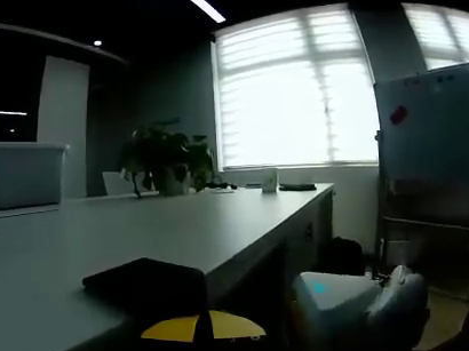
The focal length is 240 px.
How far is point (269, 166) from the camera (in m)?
2.384
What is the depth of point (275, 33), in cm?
219.4
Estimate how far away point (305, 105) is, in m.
2.127
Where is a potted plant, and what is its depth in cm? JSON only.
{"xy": [174, 162], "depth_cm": 95.4}
